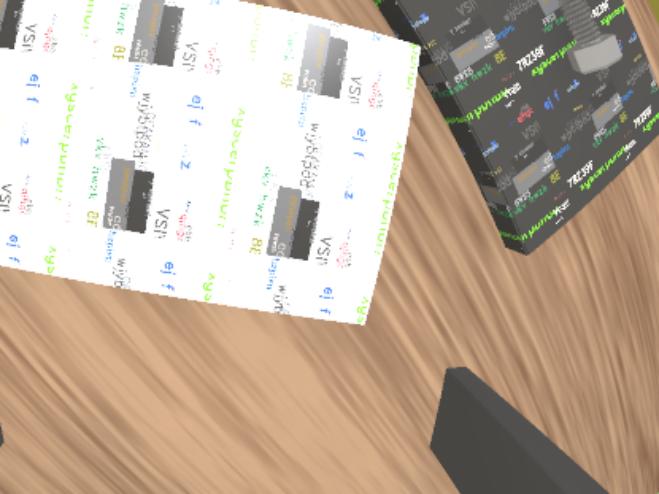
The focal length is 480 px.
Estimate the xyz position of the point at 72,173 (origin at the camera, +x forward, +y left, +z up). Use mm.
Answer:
(170, 102, 30)

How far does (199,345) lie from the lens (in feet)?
0.710

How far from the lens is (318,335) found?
0.756 ft

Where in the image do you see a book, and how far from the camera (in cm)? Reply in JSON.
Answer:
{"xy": [188, 146], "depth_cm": 18.0}

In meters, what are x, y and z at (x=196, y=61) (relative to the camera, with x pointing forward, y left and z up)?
(0.174, 0.050, 0.074)

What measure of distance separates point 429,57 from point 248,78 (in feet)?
0.264

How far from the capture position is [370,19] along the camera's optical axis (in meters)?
0.206

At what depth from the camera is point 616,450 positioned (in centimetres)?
32.1

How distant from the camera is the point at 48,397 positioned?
203mm

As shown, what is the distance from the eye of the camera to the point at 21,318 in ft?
0.628

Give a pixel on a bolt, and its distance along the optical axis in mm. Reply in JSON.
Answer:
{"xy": [578, 16], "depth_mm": 194}

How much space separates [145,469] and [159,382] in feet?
0.186

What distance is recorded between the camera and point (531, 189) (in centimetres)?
22.1

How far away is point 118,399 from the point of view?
0.212 metres
